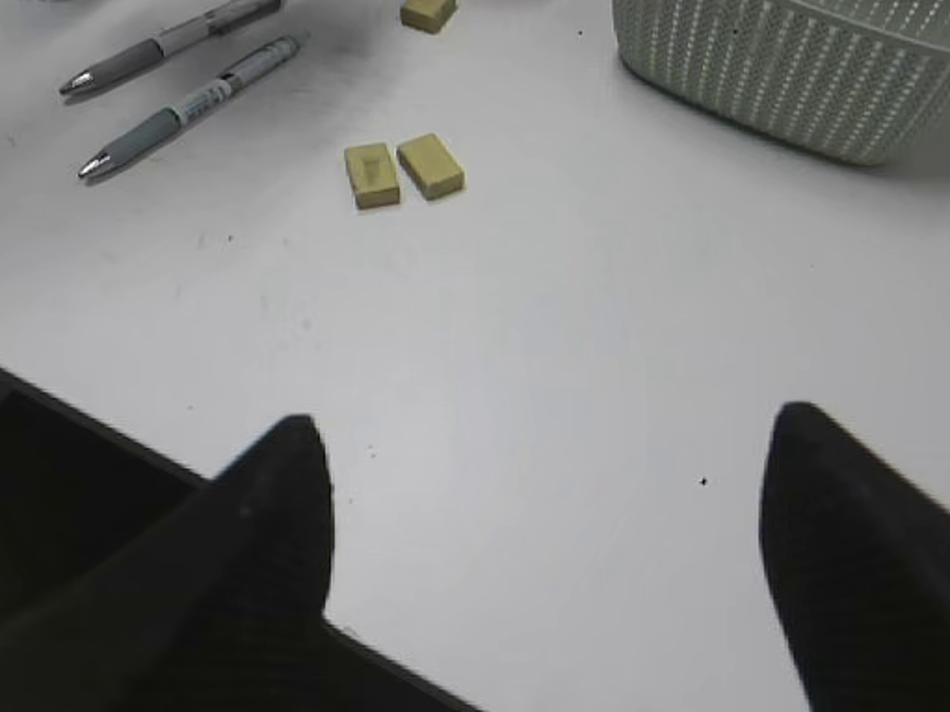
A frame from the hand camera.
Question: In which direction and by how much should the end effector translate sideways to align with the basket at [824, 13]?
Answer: 0.133 meters to the right, roughly.

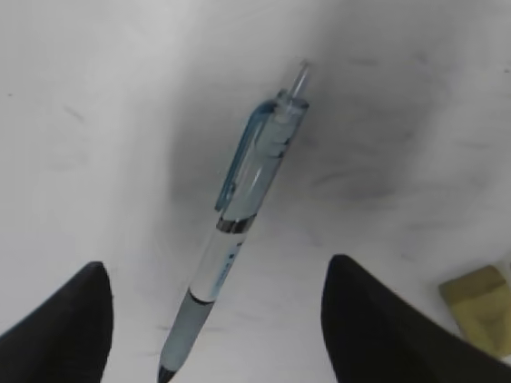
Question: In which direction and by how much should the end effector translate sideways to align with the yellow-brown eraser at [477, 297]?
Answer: 0.095 meters to the right, roughly.

